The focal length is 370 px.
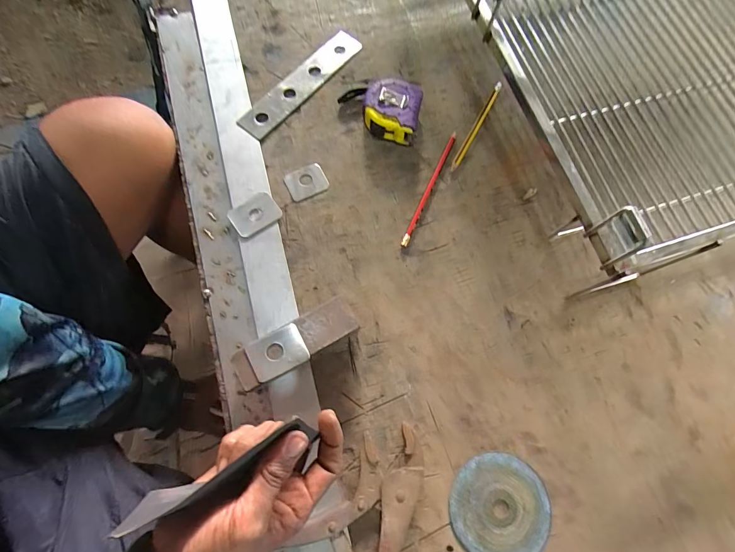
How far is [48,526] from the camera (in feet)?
1.104

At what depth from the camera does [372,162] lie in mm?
450

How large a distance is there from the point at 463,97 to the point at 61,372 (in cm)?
55.3

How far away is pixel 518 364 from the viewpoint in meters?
0.392

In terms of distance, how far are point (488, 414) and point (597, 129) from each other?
1.058ft

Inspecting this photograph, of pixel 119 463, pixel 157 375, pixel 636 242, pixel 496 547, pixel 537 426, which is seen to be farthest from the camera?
pixel 157 375

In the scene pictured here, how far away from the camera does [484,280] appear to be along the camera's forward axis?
0.417 metres

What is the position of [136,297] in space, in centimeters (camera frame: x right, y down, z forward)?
(-26.6, 2.5, 42.3)

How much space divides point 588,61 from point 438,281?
1.021 ft

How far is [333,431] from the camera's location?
0.951ft

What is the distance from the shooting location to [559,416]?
37.5 cm

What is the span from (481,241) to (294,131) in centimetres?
26.6

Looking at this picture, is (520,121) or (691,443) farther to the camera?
(520,121)

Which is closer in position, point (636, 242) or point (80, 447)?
point (636, 242)

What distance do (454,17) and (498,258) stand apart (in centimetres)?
37.1

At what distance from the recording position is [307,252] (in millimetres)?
417

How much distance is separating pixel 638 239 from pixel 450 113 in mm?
286

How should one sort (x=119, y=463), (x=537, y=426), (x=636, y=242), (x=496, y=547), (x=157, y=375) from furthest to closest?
(x=157, y=375) > (x=119, y=463) > (x=537, y=426) > (x=496, y=547) > (x=636, y=242)

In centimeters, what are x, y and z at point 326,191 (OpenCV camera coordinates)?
(-4.9, -10.0, 43.7)

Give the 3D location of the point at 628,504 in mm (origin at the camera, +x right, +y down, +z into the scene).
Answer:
(251, 219, 353)

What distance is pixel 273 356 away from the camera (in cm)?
34.2

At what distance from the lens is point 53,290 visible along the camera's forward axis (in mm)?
389
